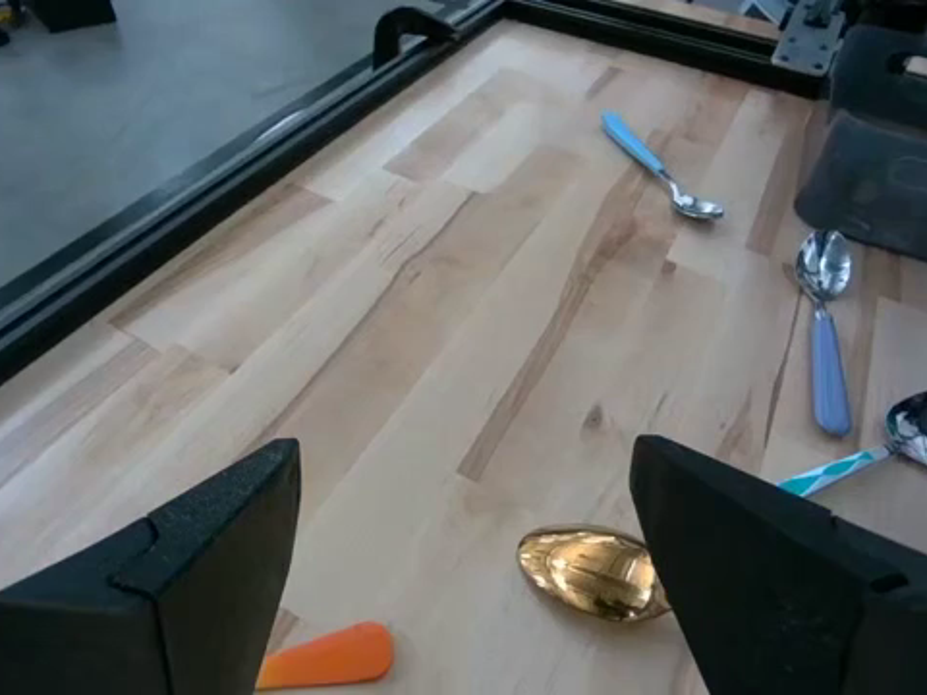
What left/right and up/down correction puts the gold spoon at 584,560 dead ahead of the jaws?
(A) 6.5 cm to the left / 12.3 cm up
(B) 6.5 cm to the right / 12.3 cm up
(C) 6.5 cm to the right / 12.3 cm down
(D) 6.5 cm to the left / 12.3 cm down
C
Need depth of the gold spoon at 584,560 from the camera.
(A) 57.7 cm
(B) 121.8 cm
(C) 27.3 cm
C
